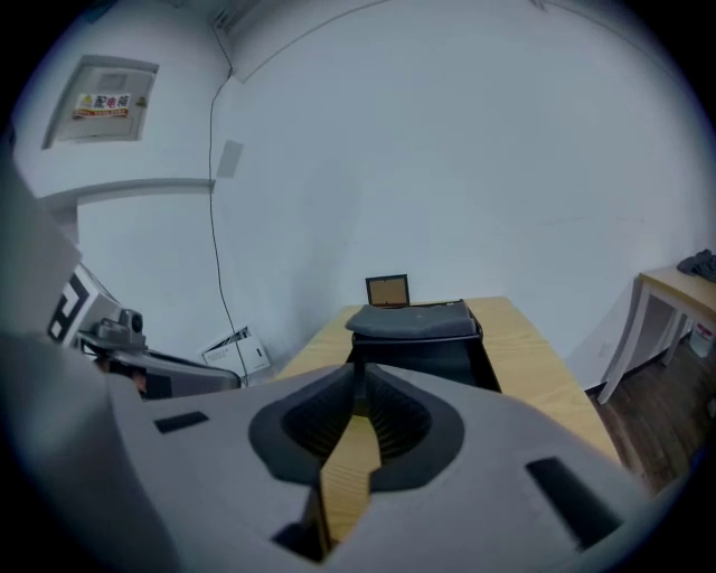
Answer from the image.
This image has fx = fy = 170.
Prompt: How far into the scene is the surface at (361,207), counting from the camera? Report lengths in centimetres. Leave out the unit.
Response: 55.7

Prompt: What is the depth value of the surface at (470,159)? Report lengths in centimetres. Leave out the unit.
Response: 39.3

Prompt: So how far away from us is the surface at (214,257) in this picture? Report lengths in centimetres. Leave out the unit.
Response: 72.0

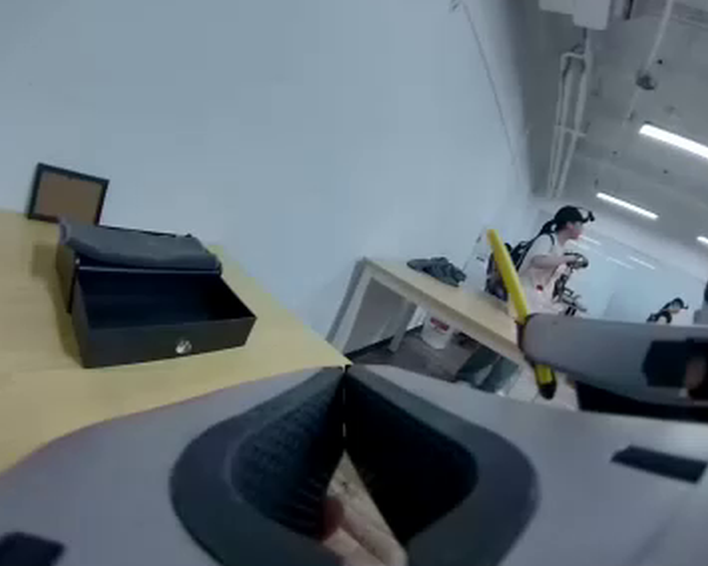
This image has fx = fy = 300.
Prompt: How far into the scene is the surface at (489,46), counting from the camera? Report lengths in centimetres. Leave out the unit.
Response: 145.6

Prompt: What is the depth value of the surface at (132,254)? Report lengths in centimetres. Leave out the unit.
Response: 37.5

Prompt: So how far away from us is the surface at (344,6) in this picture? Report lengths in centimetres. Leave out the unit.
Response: 67.4

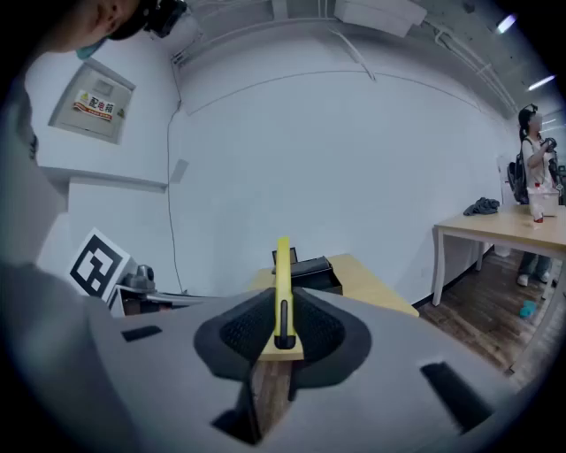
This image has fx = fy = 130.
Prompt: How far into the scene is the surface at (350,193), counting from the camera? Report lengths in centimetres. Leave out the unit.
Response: 78.7

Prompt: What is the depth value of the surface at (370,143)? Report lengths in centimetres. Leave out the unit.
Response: 74.4

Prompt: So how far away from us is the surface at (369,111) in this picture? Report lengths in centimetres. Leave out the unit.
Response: 71.9

